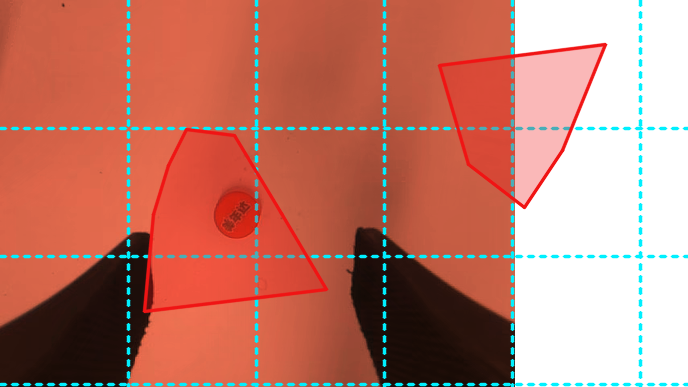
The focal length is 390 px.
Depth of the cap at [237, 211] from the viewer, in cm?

Somewhere near 23.9 cm.

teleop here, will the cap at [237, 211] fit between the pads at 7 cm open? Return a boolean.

true

